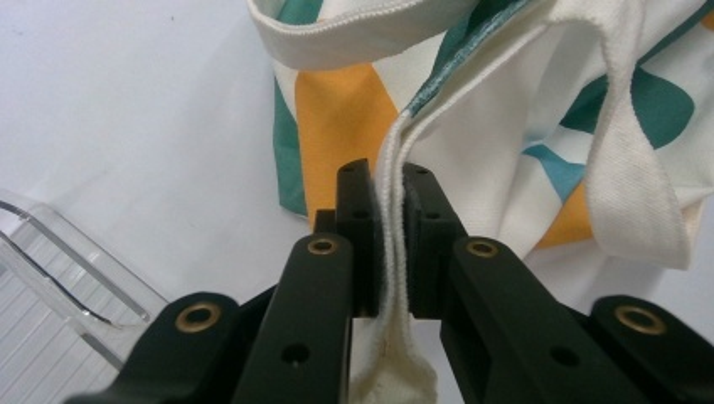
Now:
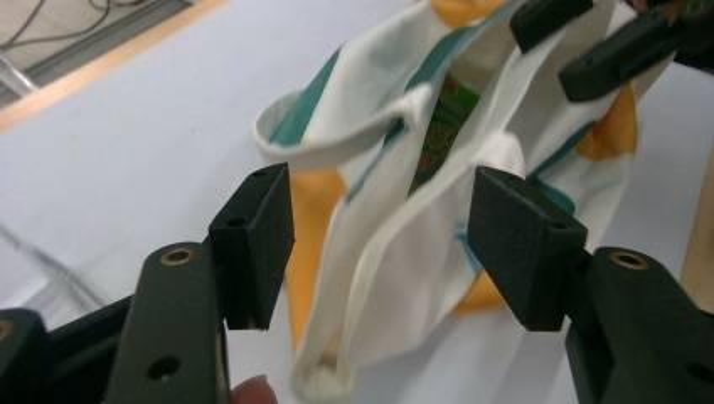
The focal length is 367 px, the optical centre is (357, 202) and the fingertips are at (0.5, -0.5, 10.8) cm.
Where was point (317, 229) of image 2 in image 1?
[344, 153]
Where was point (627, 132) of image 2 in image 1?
out of view
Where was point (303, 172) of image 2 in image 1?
[324, 69]
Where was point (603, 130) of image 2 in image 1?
out of view
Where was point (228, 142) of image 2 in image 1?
[219, 33]
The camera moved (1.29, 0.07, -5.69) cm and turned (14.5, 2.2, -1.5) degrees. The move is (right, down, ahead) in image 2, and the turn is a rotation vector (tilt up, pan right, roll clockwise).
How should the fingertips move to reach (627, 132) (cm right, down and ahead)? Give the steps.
Match in image 1: out of view, so can't triangulate
Estimated depth ≈ 25.9 cm
Right of the camera ≈ 19.3 cm
Down from the camera ≈ -5.0 cm
Offset = (right, down, depth) - fingertips = (19.3, -5.0, 25.9) - (0.5, -0.5, 10.8) = (18.8, -4.5, 15.1) cm
Between the fingers? no
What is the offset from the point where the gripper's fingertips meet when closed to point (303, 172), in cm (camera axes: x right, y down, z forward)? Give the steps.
Match in image 1: (324, 69)
Lens distortion: small
Without the rotation = (324, 69) rotated by (-14.5, -2.2, 1.5) degrees = (314, 166)
Parallax in x = 314 - 303 = 11 px
Pixels from centre = 314 - 357 = -43 px
Depth = (focal length × move right - pixels from centre × move ahead) / parallax = (367 × 1.29 - (-43) × (-5.69)) / 11 = (473.43 - 244.67) / 11 = 228.76 / 11 = 20.8 cm
Right of the camera = (x - centre x) × depth / focal length = (303 - 357) × 20.8 / 367 = -3.1 cm
Down from the camera = (y - centre y) × depth / focal length = (172 - 202) × 20.8 / 367 = -1.7 cm
Offset = (right, down, depth) - fingertips = (-3.1, -1.7, 20.8) - (0.5, -0.5, 10.8) = (-3.6, -1.2, 10.0) cm
Between the fingers? no
